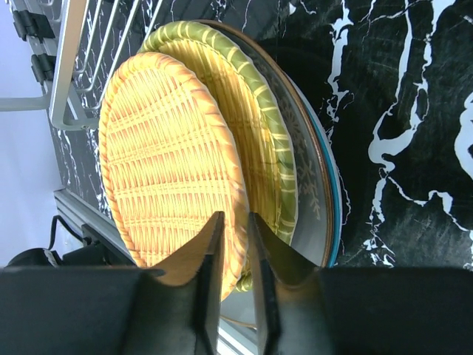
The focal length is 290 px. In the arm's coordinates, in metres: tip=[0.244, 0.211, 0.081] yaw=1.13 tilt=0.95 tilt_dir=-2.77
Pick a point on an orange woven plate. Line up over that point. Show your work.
Orange woven plate: pixel (171, 169)
Going straight down, the gripper lands at: (236, 218)
Gap right in the picture ≈ -0.072 m
Gap up in the picture ≈ 0.012 m
Picture right, in the arm's axes = (cos(yaw), sin(yaw)) = (cos(1.13), sin(1.13)) = (0.427, 0.904)
Picture up, in the arm's axes = (-sin(yaw), cos(yaw)) = (-0.904, 0.427)
Move = gap right × picture right + gap up × picture up = -0.072 × (0.427, 0.904) + 0.012 × (-0.904, 0.427) = (-0.042, -0.060) m
Goal = tip + move = (0.244, 0.211) + (-0.042, -0.060) = (0.202, 0.151) m
Distance to move = √((-0.042)² + (-0.060)²) = 0.073 m
Lined up to begin with (within 0.02 m)? 0.073 ≥ 0.02, so no
